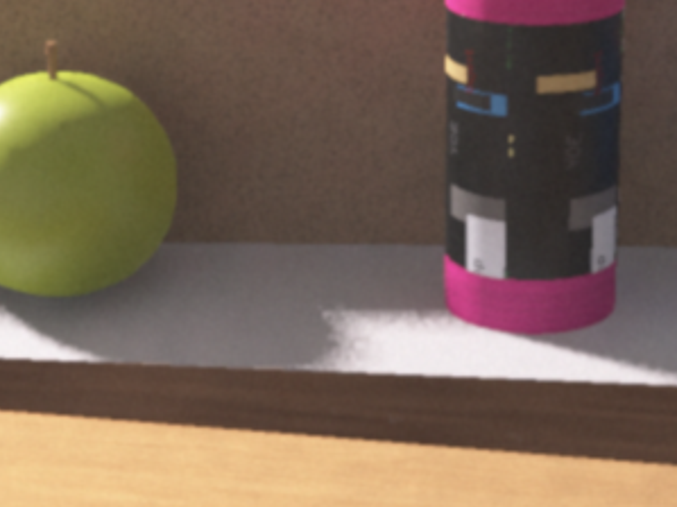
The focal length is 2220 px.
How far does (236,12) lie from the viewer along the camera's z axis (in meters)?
0.624

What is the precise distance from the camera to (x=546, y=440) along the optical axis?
0.576 m

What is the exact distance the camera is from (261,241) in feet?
2.122

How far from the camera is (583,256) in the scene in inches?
22.61

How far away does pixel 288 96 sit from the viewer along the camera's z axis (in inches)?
24.86

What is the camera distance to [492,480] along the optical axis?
2645 millimetres
